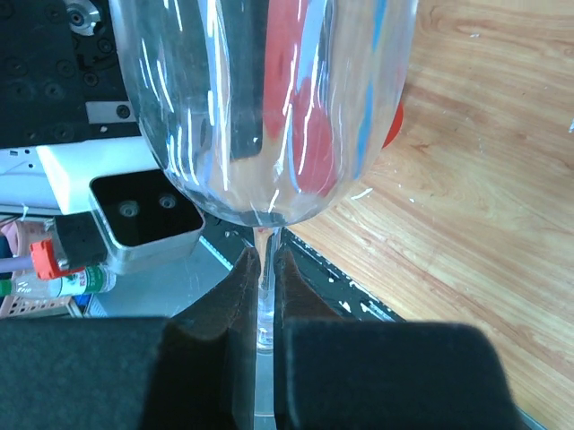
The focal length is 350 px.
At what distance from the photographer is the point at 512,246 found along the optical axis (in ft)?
1.279

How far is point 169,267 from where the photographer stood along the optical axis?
0.727 metres

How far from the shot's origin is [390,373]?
0.031 meters

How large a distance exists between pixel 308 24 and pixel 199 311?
6.9 cm

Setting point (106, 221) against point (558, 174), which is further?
point (558, 174)

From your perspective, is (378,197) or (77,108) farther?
(378,197)

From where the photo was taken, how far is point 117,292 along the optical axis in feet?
2.730

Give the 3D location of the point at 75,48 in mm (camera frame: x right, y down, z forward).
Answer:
(-78, -61, 128)

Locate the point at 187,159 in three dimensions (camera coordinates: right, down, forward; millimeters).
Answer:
(-26, -15, 96)

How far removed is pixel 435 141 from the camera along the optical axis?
1.469ft

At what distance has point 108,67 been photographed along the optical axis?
0.139 metres

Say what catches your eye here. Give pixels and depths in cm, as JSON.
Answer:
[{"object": "bowl", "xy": [269, 108], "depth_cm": 8.5}]

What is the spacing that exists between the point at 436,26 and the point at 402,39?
453 mm

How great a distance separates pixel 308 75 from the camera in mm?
82

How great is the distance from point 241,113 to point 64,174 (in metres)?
0.100

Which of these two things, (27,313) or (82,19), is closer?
(82,19)

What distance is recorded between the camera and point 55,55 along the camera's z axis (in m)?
0.122
